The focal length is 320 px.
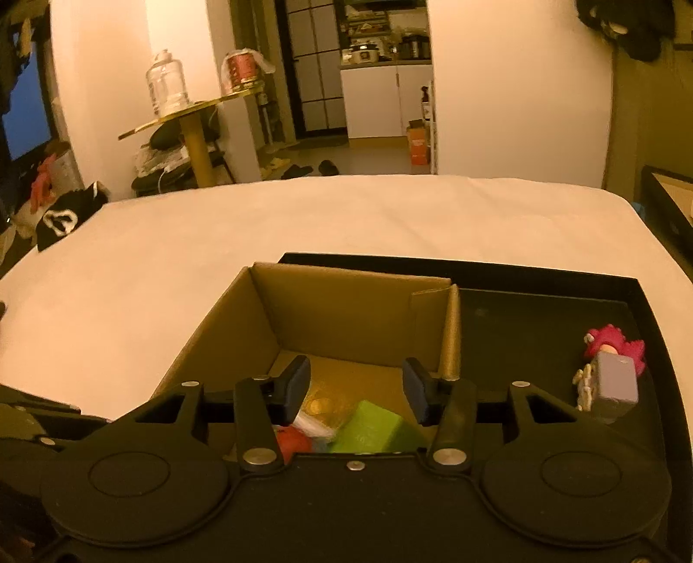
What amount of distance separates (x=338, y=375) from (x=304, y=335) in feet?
0.135

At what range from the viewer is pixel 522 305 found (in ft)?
0.943

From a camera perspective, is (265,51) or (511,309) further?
(265,51)

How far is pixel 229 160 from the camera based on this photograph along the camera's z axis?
5.171ft

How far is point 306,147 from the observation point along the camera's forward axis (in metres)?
2.673

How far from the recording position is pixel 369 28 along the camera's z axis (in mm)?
2143

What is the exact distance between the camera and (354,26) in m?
2.157

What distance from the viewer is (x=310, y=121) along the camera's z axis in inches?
114.01

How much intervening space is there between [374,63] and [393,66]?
154 millimetres

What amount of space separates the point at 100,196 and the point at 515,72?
1.735m

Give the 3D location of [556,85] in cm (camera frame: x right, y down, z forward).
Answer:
(87.3, -87.6, 100.5)

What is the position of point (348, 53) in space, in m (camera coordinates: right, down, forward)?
(-0.059, -1.945, 2.185)

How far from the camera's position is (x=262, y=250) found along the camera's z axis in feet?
1.469

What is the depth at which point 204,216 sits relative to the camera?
59.8 centimetres

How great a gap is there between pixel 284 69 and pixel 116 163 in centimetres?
204.4

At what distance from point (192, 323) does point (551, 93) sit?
60.42 inches

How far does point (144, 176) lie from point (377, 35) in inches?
86.45

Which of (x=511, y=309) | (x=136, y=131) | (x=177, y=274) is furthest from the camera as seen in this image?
(x=136, y=131)

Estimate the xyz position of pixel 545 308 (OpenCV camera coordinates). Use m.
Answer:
(0.186, 0.021, 0.279)

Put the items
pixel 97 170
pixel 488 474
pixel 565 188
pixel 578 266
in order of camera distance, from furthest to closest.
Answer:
pixel 97 170
pixel 565 188
pixel 578 266
pixel 488 474

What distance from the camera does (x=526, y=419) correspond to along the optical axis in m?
0.065

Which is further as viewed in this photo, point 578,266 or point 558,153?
point 558,153

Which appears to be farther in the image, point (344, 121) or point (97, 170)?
point (344, 121)
